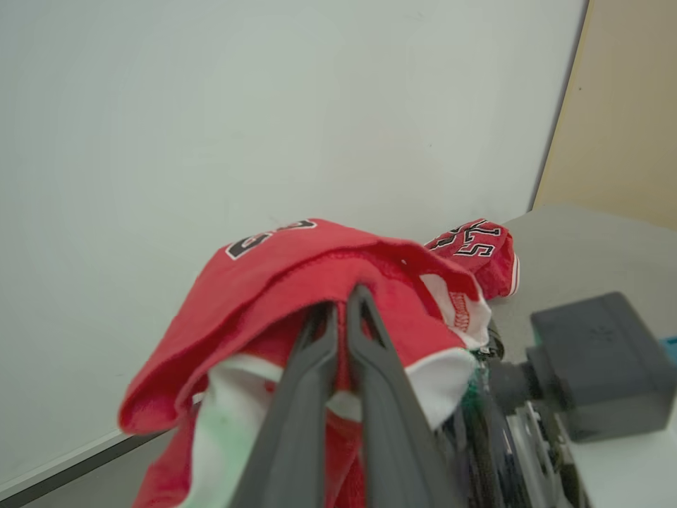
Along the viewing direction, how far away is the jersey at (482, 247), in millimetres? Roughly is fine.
~580 mm
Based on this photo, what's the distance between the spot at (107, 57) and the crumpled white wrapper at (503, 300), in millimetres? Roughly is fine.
I'd need a view that shows the crumpled white wrapper, and this one doesn't.
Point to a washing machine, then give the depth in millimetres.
I can't see the washing machine here.
